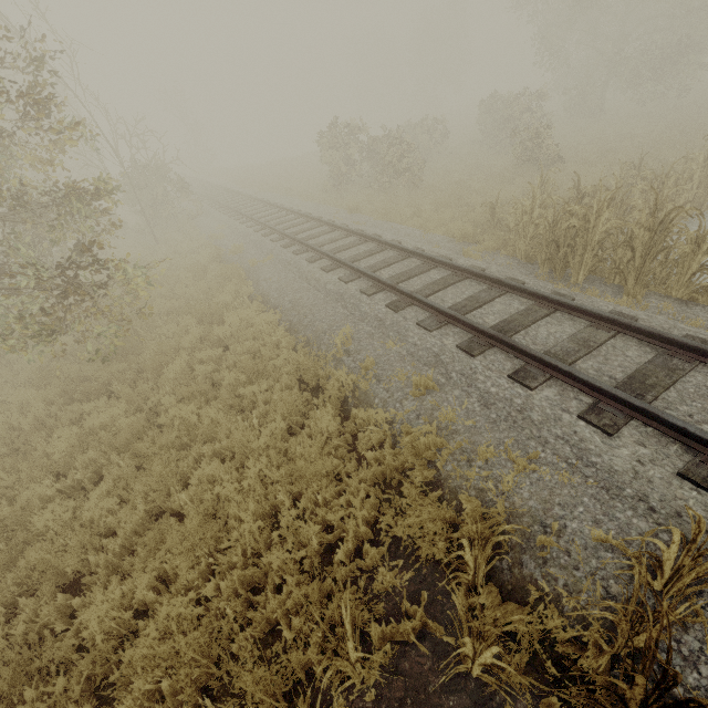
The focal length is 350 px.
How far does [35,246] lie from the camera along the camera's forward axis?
360 inches

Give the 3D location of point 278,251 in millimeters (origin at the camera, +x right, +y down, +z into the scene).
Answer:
(-2512, -3392, 11734)

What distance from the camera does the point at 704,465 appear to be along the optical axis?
11.7 ft

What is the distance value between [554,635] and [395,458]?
227 cm

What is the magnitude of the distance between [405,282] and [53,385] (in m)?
7.83

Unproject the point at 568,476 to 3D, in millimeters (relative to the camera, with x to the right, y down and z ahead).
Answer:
(2330, 1331, 3854)

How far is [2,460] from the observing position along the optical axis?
6008 millimetres

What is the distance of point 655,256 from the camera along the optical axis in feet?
20.4

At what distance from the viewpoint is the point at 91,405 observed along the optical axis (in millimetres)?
6797

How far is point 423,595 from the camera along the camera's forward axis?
358 cm

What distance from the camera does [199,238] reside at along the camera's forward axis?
15102 millimetres

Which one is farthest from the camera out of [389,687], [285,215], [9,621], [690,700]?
[285,215]

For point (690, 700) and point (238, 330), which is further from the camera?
point (238, 330)

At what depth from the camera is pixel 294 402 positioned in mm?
6320

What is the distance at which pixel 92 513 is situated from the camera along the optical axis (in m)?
4.88

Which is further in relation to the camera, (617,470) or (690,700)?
(617,470)

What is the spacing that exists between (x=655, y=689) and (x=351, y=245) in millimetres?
10353

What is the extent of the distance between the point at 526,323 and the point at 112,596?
6744mm

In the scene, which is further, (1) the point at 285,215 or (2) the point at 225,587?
(1) the point at 285,215

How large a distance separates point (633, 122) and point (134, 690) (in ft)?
96.9

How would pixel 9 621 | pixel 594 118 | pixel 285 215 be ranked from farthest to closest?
1. pixel 594 118
2. pixel 285 215
3. pixel 9 621

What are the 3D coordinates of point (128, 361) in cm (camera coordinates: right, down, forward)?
(-523, 17, 823)
